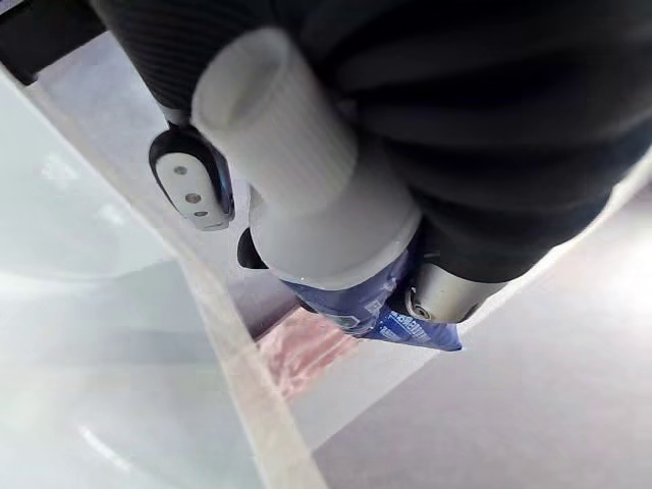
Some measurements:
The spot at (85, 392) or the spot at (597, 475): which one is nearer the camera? The spot at (85, 392)
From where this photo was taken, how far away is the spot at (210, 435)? 20.4 centimetres
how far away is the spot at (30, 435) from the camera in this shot 18.0 centimetres
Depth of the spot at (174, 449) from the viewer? 19.7 centimetres
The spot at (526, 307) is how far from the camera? 93.7 centimetres
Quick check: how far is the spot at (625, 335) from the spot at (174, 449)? 104.9 centimetres
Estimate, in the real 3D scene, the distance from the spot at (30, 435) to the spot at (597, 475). 97.5 centimetres
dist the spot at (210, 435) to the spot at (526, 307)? 98.9 centimetres
